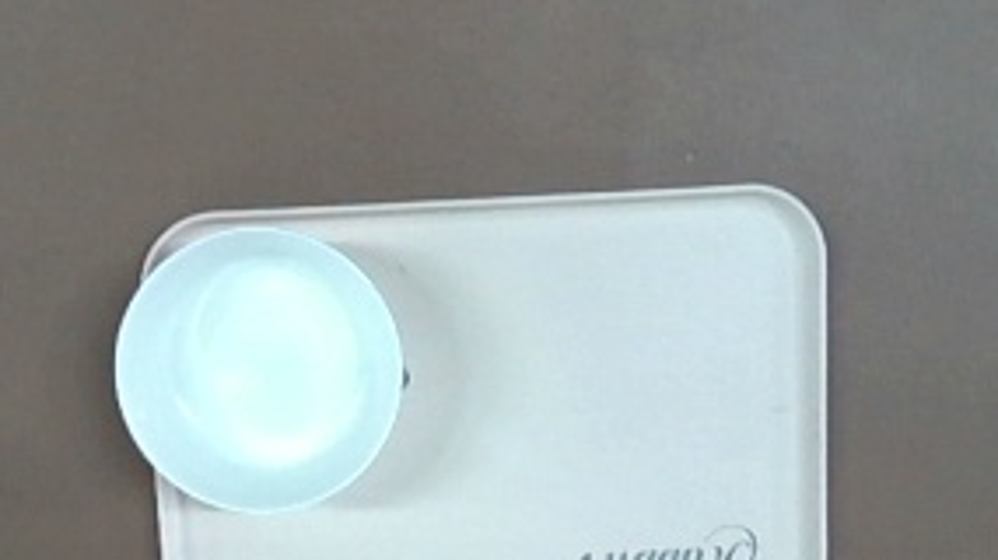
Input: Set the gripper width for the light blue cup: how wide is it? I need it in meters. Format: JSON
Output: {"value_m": 0.118}
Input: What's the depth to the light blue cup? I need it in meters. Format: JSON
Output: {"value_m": 0.596}
